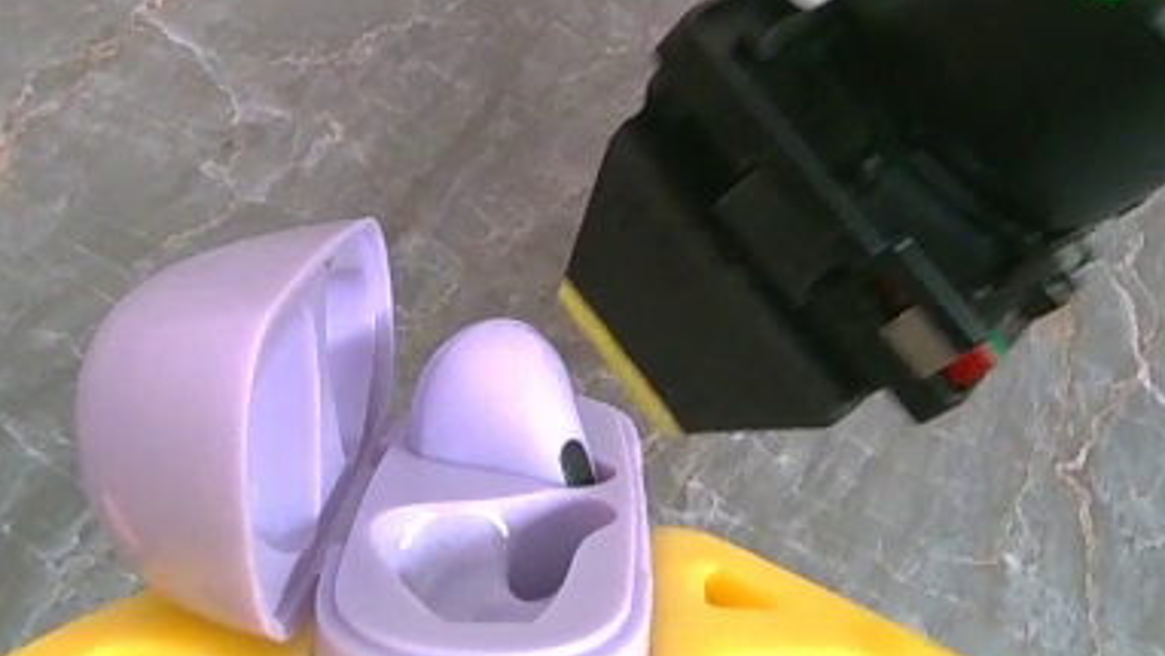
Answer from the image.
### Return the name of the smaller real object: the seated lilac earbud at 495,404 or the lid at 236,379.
The seated lilac earbud

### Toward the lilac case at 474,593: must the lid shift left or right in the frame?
Right

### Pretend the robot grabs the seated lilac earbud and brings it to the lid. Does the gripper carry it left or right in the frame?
Left

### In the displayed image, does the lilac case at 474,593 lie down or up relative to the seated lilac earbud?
Down

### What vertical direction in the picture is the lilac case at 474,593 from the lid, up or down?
Down

